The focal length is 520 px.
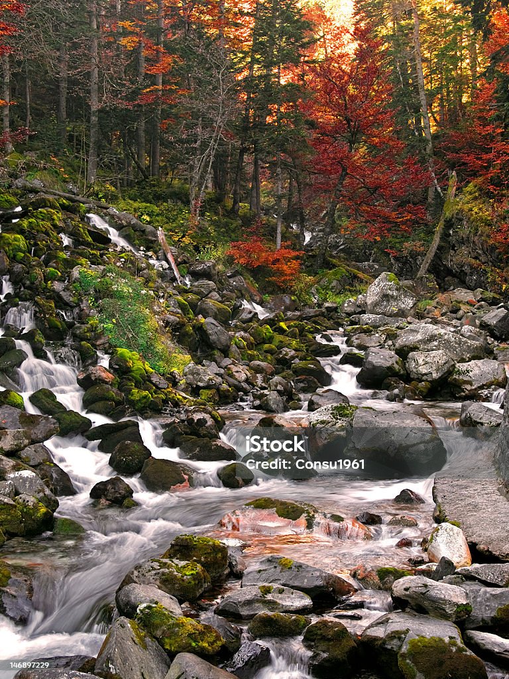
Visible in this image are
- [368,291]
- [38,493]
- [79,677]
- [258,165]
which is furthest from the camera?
[258,165]

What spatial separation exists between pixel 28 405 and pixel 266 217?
22.5 meters

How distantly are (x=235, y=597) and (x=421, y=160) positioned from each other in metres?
24.2

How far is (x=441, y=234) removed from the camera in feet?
76.6

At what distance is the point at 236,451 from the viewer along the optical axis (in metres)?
9.65

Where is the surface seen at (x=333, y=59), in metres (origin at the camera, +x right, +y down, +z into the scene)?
(3.12, -11.13, 20.72)

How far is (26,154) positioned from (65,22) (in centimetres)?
567

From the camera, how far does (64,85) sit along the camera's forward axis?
24.4 m

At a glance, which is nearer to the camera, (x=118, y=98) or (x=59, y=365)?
(x=59, y=365)

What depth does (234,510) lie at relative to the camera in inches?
281

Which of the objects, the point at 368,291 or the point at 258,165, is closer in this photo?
the point at 368,291

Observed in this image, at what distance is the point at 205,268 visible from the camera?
1834 cm

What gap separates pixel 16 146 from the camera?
22938 mm

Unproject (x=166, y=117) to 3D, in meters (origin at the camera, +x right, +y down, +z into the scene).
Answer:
(-4.05, -10.14, 23.83)

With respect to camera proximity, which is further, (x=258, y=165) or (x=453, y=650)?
(x=258, y=165)

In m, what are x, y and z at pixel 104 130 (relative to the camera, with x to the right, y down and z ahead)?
(-6.80, -9.44, 23.61)

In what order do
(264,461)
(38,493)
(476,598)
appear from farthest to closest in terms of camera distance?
(264,461) → (38,493) → (476,598)

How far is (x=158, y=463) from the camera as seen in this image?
8.23m

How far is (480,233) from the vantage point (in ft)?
67.9

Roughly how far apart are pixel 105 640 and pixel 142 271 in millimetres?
12349

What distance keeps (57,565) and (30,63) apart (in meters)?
25.5

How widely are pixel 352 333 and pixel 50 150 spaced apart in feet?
52.4

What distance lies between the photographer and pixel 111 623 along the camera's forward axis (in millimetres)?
4703
